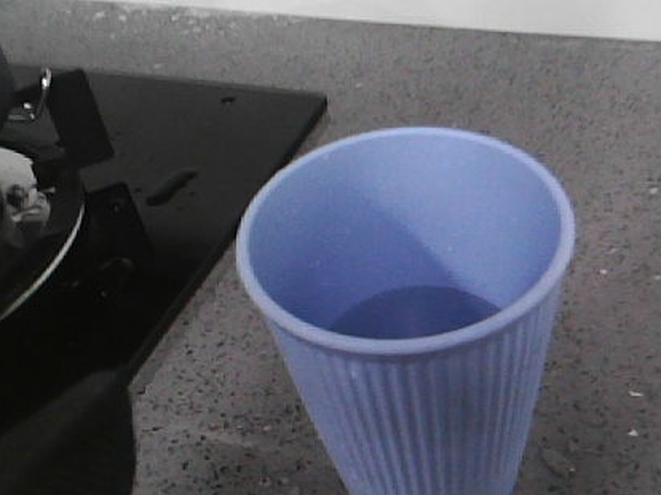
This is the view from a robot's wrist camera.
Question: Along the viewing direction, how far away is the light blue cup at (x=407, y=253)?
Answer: 237 mm.

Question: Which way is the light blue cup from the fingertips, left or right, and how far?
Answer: It's 5 mm to the left.

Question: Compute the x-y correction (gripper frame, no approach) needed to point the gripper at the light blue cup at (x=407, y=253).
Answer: Move the gripper 5 mm to the left and 24 mm down.

